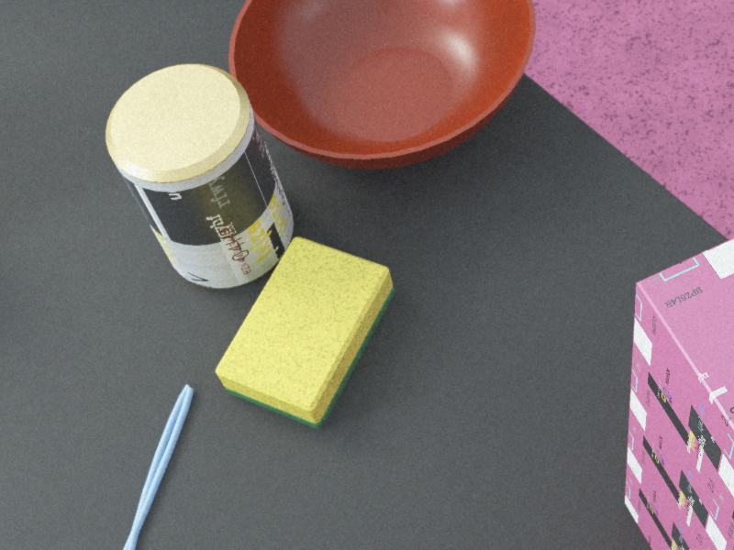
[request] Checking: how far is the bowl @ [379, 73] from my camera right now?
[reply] 73.5 cm
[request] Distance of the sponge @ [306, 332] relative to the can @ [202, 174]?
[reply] 9.9 cm
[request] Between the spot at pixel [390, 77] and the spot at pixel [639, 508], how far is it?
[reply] 30.8 cm
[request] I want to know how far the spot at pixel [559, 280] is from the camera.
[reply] 64.6 cm
